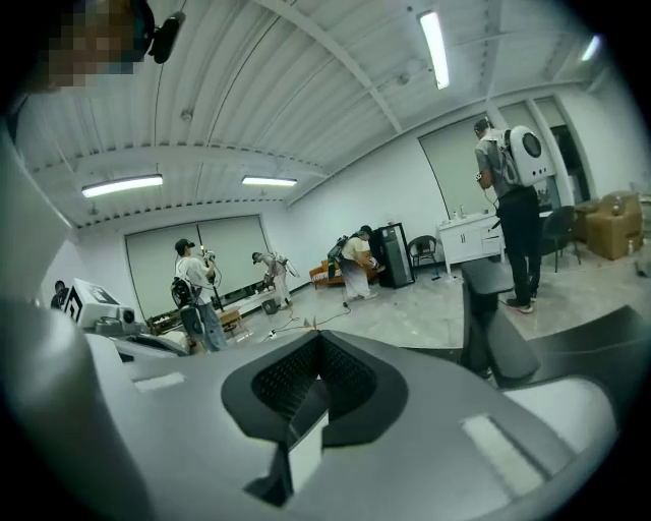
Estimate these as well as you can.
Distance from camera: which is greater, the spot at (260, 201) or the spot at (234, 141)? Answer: the spot at (260, 201)
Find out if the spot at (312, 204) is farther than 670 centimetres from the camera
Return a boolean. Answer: false
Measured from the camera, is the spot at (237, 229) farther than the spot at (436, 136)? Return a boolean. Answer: true
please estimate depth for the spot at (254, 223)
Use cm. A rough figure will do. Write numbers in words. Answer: four hundred eleven centimetres
